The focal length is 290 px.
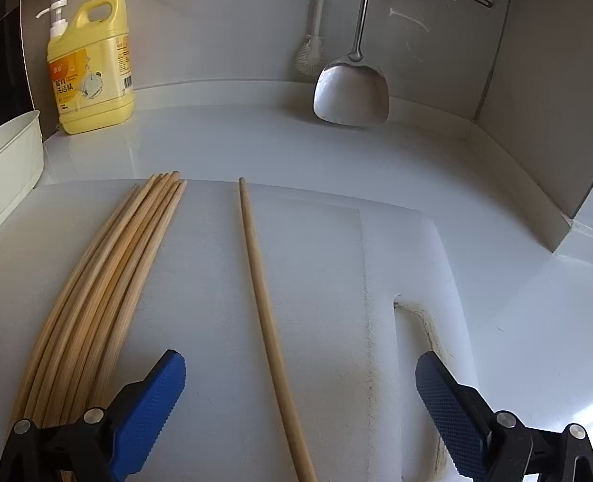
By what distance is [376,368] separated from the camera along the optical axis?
119 millimetres

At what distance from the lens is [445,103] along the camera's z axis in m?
0.390

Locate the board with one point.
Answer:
(346, 267)

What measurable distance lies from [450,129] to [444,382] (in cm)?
44.8

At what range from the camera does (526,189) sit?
0.273m

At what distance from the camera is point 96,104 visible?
1.071 feet

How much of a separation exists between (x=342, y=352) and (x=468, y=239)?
160mm

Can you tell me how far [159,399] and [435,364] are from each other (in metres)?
0.097

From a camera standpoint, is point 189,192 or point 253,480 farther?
point 189,192

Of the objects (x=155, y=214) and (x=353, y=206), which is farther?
(x=353, y=206)

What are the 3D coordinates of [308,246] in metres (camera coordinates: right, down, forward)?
(0.007, 0.003, 0.172)

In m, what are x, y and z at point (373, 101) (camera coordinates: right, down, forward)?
(0.093, -0.176, 0.328)

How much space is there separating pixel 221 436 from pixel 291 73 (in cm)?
44.0

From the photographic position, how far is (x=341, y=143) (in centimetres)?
31.3

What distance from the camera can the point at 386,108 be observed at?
33.2 cm

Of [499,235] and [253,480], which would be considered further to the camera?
[499,235]

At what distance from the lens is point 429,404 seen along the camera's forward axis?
8.6 centimetres

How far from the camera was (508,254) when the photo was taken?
0.682ft
